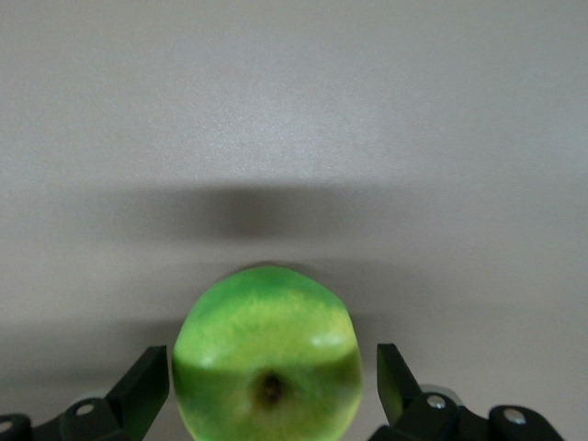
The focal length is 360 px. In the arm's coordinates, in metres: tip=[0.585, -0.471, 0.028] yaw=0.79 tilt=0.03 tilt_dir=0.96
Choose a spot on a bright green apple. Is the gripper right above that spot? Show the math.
Bright green apple: pixel (267, 362)
Spot straight below the gripper: (272, 351)
Offset right in the image: about -0.001 m
Offset up in the image: about 0.011 m, after correcting for the viewing angle (in raw pixels, the point is below the landing spot)
Image right, in the arm's axes = (cos(yaw), sin(yaw)) = (cos(0.79), sin(0.79)) = (0.704, 0.710)
Image up, in the arm's axes = (-sin(yaw), cos(yaw)) = (-0.710, 0.704)
Move = offset right * image right + offset up * image up = -0.001 * (0.704, 0.710) + 0.011 * (-0.710, 0.704) = (-0.009, 0.007) m
Goal = tip + move = (0.585, -0.471) + (-0.009, 0.007) = (0.576, -0.464) m
Length of the move = sqrt((-0.009)^2 + 0.007^2) = 0.011 m
Lined up (within 0.02 m)? 0.011 < 0.02, so yes
